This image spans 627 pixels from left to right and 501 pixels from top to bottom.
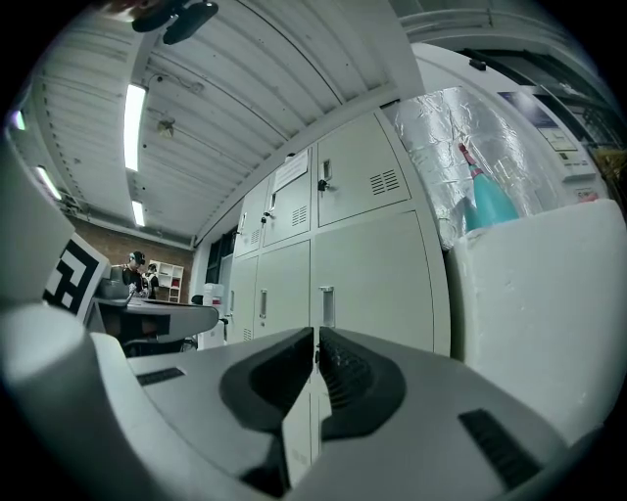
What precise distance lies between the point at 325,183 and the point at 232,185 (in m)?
2.378

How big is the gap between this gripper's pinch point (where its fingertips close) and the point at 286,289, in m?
0.368

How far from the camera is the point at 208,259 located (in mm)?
3467

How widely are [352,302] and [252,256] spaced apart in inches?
19.80

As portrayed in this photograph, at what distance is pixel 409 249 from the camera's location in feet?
0.890

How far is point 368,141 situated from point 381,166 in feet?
0.434

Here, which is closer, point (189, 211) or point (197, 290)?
point (189, 211)

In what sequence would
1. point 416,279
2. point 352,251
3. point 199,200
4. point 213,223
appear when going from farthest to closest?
1. point 213,223
2. point 199,200
3. point 352,251
4. point 416,279

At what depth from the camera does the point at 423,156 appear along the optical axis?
0.349 m

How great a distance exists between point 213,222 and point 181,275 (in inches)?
83.32

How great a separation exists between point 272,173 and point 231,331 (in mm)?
854

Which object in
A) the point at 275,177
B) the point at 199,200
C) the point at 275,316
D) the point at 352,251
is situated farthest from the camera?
the point at 199,200

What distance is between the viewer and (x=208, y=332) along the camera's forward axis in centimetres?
140.6

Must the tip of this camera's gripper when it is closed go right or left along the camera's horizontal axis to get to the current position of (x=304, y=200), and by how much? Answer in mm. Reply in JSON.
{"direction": "left", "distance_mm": 36}

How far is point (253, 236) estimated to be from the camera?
0.686 m

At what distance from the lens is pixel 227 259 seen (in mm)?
2738

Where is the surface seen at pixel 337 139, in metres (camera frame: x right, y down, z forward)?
(0.082, -0.439, 0.488)

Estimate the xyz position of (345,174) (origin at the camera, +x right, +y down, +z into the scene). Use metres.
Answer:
(0.090, -0.242, 0.423)

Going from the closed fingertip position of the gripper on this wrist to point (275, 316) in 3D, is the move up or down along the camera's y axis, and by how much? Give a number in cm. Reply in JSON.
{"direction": "down", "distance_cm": 15.9}

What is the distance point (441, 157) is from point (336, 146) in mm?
357

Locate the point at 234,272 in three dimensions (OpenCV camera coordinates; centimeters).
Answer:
(-43.7, 10.6, 73.2)

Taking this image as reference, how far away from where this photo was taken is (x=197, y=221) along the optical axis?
9.943ft

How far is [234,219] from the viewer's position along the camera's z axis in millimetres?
2619

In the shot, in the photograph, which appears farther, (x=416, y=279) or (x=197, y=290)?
(x=197, y=290)

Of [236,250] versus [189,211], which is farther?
[189,211]

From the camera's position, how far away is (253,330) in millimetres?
523

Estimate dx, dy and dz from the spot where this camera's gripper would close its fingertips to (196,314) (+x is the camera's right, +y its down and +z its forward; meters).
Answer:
(-0.125, 0.015, 0.023)
